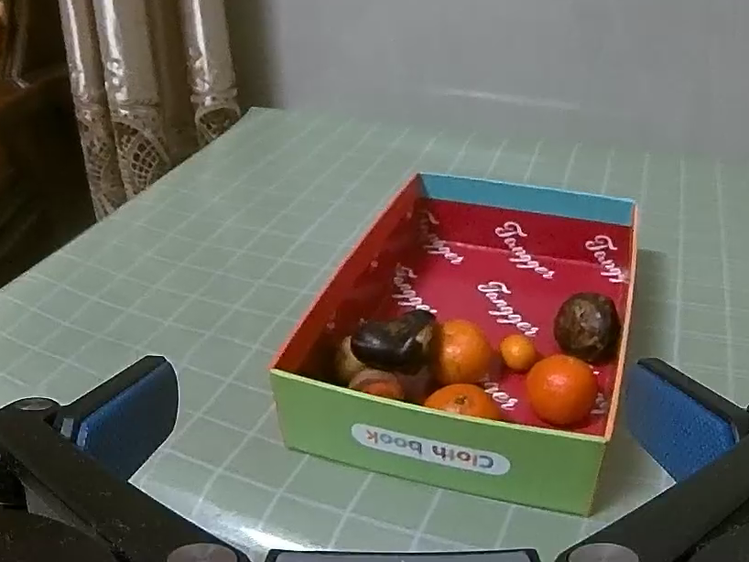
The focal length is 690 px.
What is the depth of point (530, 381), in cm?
35.5
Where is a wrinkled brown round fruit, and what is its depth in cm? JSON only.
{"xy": [584, 328], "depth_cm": 38.5}
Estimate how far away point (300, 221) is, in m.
0.57
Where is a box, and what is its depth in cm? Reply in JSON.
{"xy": [493, 253], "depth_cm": 51.2}
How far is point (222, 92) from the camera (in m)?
0.83
